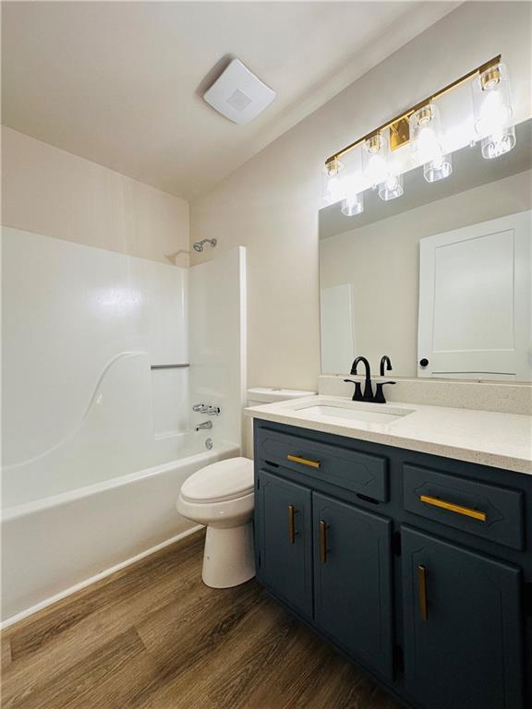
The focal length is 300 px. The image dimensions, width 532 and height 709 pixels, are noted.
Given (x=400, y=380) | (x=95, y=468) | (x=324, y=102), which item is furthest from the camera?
(x=95, y=468)

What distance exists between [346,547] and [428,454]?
46 centimetres

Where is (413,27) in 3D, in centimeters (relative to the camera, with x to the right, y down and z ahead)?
(65, -144, 133)

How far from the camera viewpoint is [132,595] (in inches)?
57.0

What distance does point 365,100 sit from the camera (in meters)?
1.54

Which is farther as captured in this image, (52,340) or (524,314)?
(52,340)

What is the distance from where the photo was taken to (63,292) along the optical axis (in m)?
2.02

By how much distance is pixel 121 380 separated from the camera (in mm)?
2248

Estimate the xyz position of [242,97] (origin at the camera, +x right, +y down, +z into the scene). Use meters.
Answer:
(-0.13, -1.40, 1.65)

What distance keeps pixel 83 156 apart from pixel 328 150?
1700mm

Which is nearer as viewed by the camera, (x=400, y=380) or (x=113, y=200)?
(x=400, y=380)

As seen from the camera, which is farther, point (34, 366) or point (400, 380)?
point (34, 366)

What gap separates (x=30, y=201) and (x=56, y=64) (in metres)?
0.80

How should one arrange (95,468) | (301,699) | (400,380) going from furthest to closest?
(95,468)
(400,380)
(301,699)

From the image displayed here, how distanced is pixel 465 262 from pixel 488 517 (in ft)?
3.13

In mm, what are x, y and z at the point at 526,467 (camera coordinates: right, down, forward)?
(558, 242, 646)

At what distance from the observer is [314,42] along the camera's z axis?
1.41m

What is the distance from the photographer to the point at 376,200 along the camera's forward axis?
1492 millimetres

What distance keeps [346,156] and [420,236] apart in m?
0.64

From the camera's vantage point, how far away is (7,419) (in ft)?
5.85

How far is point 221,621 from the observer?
4.25ft

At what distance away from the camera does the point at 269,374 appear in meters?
2.05

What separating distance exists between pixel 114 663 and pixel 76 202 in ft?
8.33
